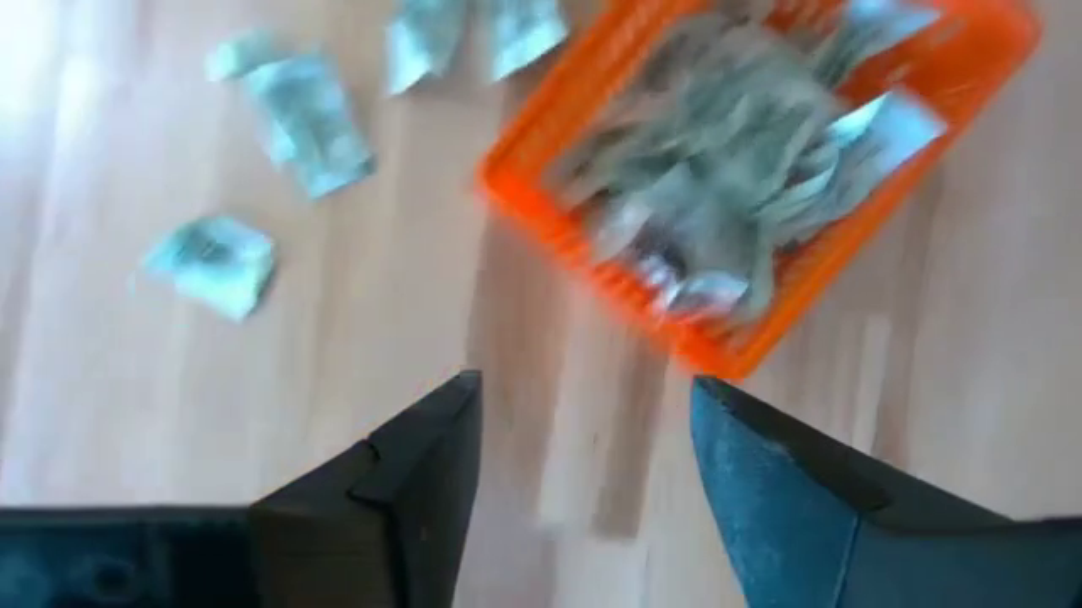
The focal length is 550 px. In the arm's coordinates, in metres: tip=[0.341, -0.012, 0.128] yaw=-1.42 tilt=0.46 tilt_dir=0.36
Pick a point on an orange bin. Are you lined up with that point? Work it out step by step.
Orange bin: pixel (761, 169)
Going straight down, the gripper lands at: (599, 381)
Offset right in the picture ≈ 0.057 m
Offset up in the picture ≈ 0.074 m
Picture right, in the arm's axes = (cos(yaw), sin(yaw)) = (cos(-1.42), sin(-1.42)) = (0.150, -0.989)
Picture up, in the arm's axes = (-sin(yaw), cos(yaw)) = (0.989, 0.150)
Move = offset right × picture right + offset up × picture up = 0.057 × (0.150, -0.989) + 0.074 × (0.989, 0.150) = (0.082, -0.045) m
Goal = tip + move = (0.341, -0.012) + (0.082, -0.045) = (0.423, -0.057) m
Distance to move = √(0.082² + (-0.045)²) = 0.094 m
Lined up (within 0.02 m)? 0.094 ≥ 0.02, so no
